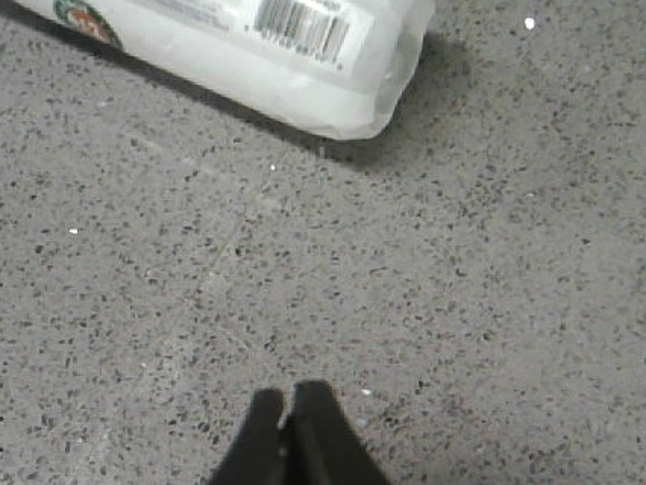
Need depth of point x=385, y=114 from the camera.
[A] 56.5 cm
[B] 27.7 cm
[B]
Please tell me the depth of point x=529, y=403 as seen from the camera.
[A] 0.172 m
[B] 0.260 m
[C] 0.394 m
[B]
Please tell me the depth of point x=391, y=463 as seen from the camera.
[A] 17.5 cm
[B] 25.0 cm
[B]
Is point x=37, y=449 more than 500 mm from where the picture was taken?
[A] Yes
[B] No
[B]
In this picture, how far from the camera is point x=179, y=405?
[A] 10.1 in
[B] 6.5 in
[A]
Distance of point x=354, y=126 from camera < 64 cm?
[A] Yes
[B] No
[A]
